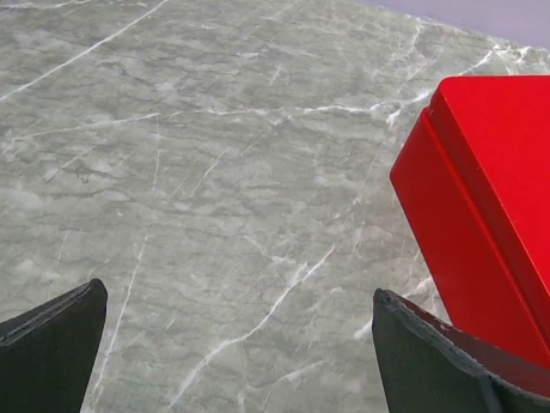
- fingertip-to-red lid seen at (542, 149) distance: 18.9 centimetres
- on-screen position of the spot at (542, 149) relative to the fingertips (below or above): above
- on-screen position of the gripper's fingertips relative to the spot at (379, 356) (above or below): above
